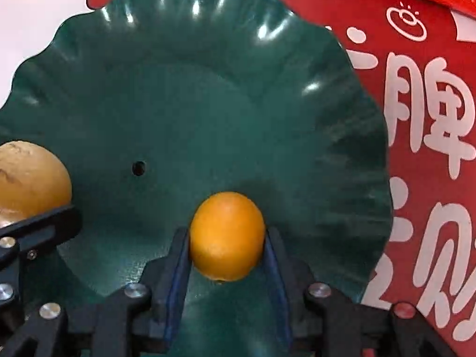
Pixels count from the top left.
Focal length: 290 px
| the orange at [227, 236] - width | 3.0 cm. |
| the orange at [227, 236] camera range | 10.4 cm. |
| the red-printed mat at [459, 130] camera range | 13.1 cm. |
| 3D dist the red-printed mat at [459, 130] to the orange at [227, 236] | 15.2 cm. |
